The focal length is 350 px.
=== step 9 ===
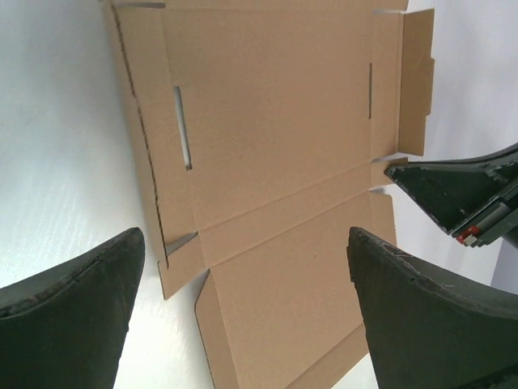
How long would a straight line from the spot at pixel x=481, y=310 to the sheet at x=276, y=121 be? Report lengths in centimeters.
~20.3 centimetres.
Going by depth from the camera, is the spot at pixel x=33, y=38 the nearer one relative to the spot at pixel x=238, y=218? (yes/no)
Yes.
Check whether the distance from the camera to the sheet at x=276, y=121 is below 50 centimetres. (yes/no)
Yes.
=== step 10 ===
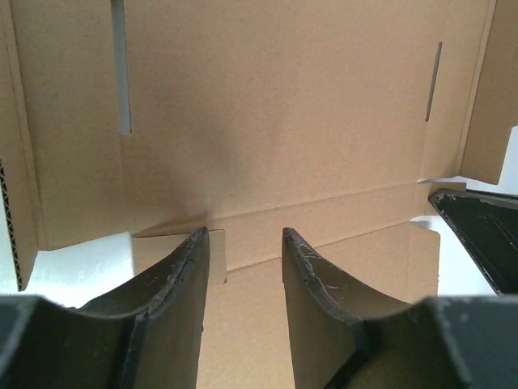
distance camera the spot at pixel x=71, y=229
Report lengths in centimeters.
~12.3 centimetres.
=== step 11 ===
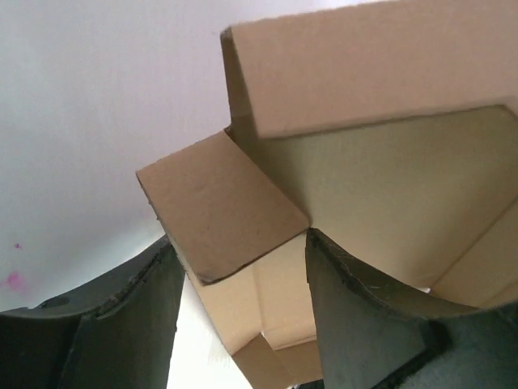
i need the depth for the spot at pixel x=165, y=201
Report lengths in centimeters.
~10.0 centimetres.
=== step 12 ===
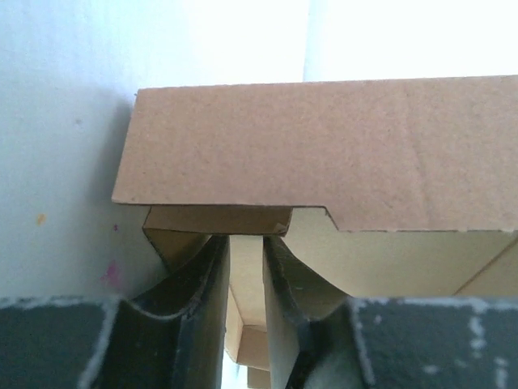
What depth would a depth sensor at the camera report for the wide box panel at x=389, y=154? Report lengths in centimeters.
~7.8 centimetres.
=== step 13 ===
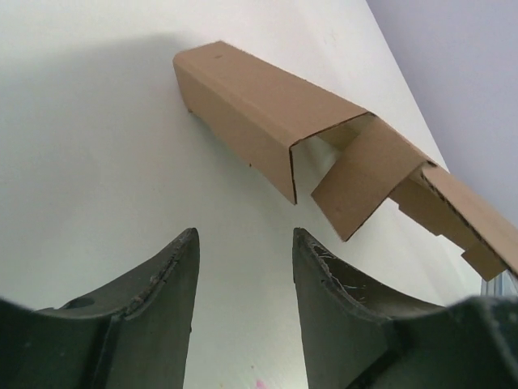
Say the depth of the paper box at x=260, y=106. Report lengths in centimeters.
~17.1 centimetres.
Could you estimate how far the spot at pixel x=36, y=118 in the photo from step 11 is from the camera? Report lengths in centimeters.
~9.8 centimetres.
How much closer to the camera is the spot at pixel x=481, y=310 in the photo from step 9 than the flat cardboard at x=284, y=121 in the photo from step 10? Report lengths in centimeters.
10.5 centimetres.
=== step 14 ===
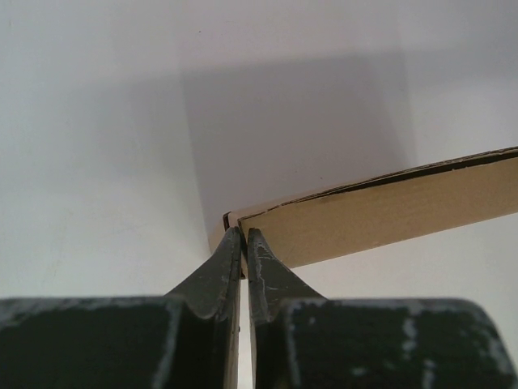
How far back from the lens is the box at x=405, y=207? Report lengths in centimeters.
~17.0 centimetres.
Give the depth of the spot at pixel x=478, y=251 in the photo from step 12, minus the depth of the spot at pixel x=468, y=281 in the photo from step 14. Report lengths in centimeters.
-18.8 centimetres.
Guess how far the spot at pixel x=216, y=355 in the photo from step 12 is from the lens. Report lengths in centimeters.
~9.3 centimetres.
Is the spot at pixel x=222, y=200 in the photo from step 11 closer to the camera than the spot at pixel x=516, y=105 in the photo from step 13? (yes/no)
Yes.
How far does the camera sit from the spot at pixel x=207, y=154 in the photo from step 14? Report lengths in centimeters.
~29.1 centimetres.
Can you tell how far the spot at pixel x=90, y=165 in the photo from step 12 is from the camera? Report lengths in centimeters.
~7.0 centimetres.
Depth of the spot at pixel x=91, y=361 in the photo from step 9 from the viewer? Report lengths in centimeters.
~9.8 centimetres.
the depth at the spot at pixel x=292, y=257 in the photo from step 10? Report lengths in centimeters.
~11.3 centimetres.
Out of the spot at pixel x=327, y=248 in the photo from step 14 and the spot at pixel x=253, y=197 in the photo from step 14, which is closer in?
The spot at pixel x=327, y=248 in the photo from step 14.
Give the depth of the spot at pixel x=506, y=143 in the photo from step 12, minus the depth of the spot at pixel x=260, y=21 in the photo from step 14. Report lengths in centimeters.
-22.9 centimetres.
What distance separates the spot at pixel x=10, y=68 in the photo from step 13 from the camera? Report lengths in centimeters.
~15.2 centimetres.
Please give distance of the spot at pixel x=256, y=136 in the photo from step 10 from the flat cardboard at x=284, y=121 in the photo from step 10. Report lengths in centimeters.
~1.8 centimetres.
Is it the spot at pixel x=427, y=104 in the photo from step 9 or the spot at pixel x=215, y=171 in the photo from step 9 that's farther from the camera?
The spot at pixel x=427, y=104 in the photo from step 9.
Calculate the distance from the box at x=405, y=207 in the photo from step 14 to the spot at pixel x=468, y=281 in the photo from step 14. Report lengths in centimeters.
~22.6 centimetres.
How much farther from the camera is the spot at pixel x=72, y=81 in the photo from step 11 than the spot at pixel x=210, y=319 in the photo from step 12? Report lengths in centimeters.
2.7 centimetres.
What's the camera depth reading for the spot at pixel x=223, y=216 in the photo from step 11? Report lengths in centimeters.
~10.0 centimetres.
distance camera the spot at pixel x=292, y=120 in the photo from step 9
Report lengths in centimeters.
~26.1 centimetres.
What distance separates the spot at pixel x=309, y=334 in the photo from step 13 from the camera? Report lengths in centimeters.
~10.8 centimetres.
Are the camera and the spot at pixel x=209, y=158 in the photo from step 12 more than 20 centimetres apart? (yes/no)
No.
